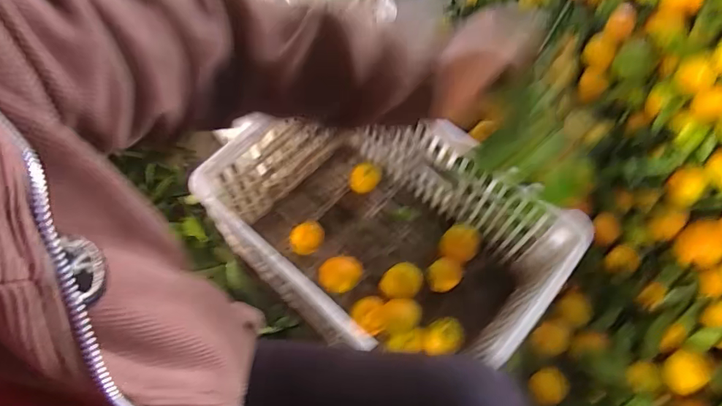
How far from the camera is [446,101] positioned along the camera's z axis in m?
0.372

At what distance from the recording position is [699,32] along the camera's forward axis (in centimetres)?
80.3

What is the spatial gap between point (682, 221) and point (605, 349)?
0.252 meters

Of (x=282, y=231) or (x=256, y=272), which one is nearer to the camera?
(x=256, y=272)

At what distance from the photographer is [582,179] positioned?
804mm

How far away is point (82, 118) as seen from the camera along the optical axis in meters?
0.230

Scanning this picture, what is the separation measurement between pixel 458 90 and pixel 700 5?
2.315ft

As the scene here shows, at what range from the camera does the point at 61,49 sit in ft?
0.712

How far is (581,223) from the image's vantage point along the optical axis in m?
0.657

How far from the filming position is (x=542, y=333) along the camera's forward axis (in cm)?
80.2

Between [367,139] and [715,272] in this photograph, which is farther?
[367,139]

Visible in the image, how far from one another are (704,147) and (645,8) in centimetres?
29.8

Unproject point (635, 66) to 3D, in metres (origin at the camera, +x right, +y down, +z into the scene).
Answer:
(0.495, -0.246, 0.814)

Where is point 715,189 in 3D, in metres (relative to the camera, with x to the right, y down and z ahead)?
(0.587, -0.022, 0.747)

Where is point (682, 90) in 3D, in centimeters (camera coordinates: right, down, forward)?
(54.1, -18.9, 75.9)

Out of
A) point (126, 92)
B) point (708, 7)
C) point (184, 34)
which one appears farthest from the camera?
point (708, 7)

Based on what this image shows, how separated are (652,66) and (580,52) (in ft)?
0.443

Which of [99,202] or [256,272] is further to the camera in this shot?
[256,272]

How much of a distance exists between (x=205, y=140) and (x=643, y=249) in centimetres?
88.3

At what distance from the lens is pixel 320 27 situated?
0.318 m

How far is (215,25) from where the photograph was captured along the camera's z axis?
30.7 centimetres

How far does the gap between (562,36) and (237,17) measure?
0.760 m

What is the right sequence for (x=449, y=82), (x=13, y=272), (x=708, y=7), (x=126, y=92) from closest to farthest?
(x=13, y=272), (x=126, y=92), (x=449, y=82), (x=708, y=7)
